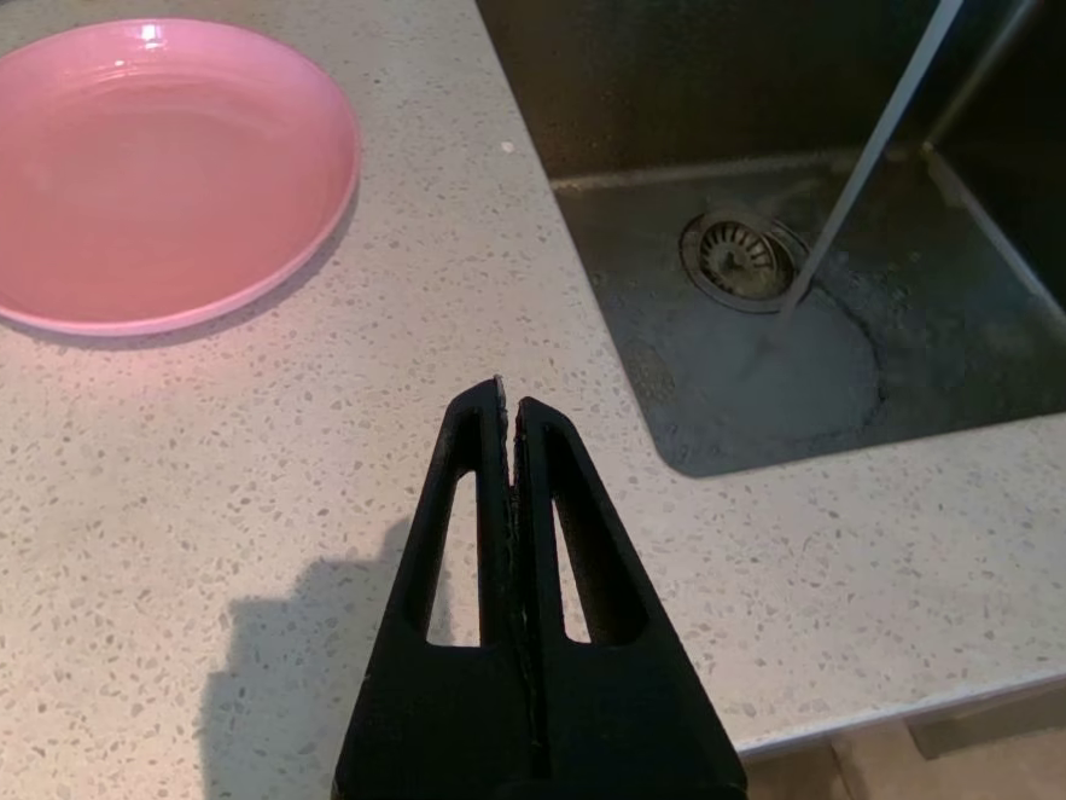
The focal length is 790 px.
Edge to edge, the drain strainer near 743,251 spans 9.8 cm.
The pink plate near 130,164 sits 37.7 cm from the camera.
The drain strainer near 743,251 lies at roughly 68.5 cm from the camera.
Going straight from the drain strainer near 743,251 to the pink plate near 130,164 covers 51.9 cm.
